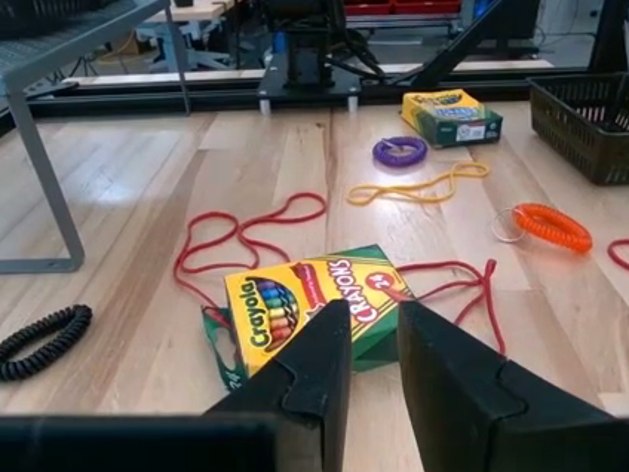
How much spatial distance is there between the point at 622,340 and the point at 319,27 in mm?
451

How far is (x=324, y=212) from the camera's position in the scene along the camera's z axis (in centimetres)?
38.9

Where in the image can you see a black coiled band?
(39, 340)

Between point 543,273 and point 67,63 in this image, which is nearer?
point 543,273

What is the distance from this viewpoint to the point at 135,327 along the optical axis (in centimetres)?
29.2

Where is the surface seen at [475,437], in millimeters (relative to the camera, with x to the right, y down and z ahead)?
(21, 27, 62)

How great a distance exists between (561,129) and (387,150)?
0.161m

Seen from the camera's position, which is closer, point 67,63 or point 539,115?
point 67,63

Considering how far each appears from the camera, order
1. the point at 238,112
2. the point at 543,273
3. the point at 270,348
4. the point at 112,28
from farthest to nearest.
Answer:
the point at 238,112 > the point at 112,28 > the point at 543,273 > the point at 270,348

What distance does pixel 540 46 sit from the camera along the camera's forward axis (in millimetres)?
3293

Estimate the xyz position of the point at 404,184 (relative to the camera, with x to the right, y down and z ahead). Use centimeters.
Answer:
(7.9, -4.5, 42.2)

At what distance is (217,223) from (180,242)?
1.39 inches

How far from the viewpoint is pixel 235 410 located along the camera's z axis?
6.1 cm

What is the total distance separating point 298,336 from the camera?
8.6 cm

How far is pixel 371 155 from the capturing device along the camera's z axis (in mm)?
476

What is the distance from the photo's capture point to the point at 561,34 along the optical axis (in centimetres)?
335.6

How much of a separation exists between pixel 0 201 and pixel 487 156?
1.482 ft

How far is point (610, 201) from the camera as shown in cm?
38.0
